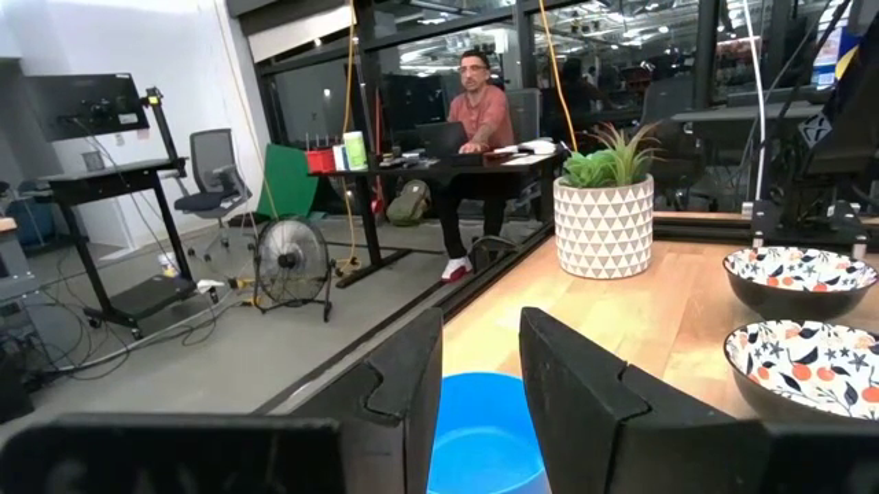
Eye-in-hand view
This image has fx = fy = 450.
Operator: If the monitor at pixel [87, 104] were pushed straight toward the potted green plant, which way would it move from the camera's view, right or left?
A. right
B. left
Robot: A
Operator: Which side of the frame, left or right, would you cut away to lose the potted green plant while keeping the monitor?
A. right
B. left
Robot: A
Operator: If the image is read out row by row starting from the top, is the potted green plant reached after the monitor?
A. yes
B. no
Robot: A
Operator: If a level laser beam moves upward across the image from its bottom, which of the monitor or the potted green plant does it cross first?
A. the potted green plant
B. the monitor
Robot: A
